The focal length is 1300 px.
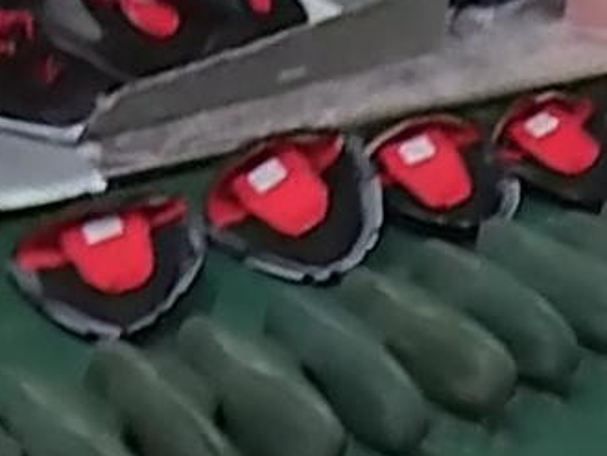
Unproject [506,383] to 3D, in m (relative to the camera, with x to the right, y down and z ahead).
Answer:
(0.175, 0.134, 1.118)

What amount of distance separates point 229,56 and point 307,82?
0.508 feet

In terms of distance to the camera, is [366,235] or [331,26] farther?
[331,26]

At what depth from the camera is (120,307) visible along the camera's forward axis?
1.243 metres

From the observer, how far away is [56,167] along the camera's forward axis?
54.82 inches

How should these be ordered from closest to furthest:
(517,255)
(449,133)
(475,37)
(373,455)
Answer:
(373,455), (517,255), (449,133), (475,37)

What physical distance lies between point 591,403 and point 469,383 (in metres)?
0.139

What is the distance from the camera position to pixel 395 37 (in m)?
1.730

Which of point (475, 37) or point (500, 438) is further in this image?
point (475, 37)

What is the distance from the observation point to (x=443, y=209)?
144.0 cm

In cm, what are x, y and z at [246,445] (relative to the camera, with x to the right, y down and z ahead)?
(-4.7, 17.8, 105.7)

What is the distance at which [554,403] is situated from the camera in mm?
1188

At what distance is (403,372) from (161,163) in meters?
0.451

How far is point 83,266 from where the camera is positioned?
1266 millimetres

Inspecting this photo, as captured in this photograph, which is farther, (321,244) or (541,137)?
(541,137)

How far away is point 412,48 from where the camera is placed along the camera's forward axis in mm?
1758

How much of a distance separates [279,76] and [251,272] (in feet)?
1.197

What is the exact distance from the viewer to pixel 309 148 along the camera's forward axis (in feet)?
4.629

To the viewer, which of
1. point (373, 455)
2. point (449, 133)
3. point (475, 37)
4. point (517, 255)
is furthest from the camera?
point (475, 37)

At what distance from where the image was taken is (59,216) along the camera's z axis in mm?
1308

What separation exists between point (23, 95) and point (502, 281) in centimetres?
60.8

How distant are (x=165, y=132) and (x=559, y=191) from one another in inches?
18.18

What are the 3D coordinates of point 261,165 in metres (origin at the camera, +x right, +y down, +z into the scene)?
(-0.046, -0.067, 1.398)
